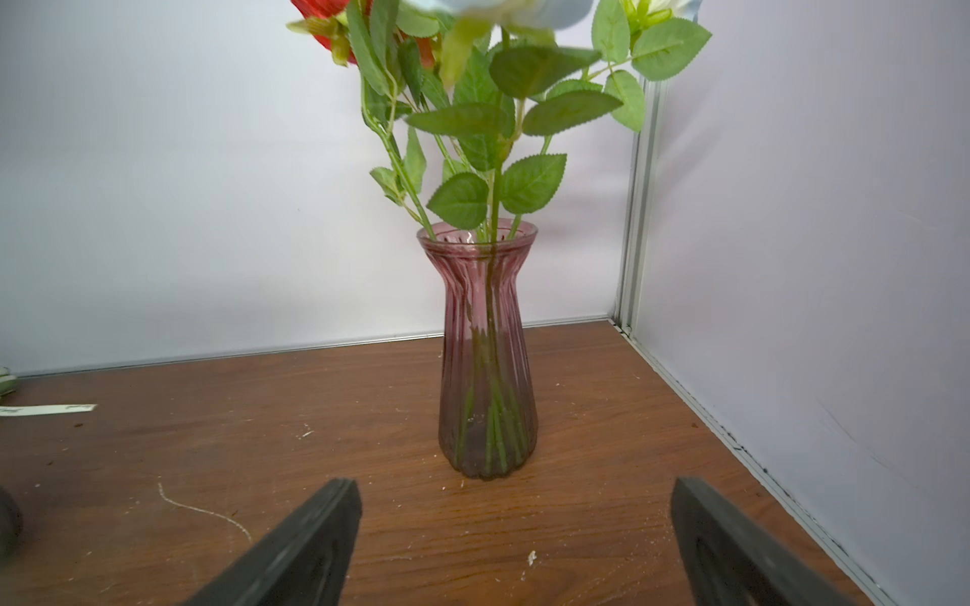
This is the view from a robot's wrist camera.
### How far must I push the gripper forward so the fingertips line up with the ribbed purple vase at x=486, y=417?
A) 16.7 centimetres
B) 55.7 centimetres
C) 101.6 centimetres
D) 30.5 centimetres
A

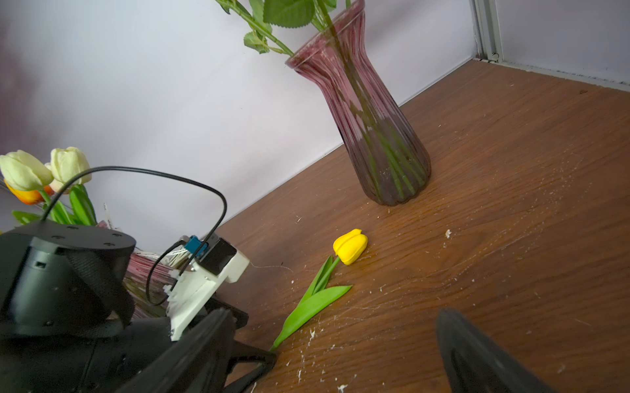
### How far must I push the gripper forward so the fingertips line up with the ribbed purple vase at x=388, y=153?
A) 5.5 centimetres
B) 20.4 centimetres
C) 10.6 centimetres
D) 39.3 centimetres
B

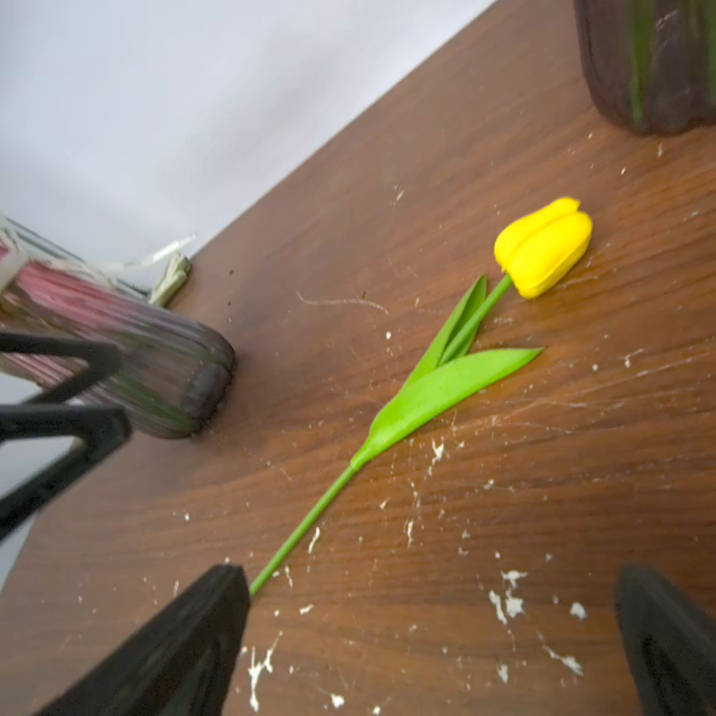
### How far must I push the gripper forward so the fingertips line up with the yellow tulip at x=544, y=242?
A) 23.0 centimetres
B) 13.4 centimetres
B

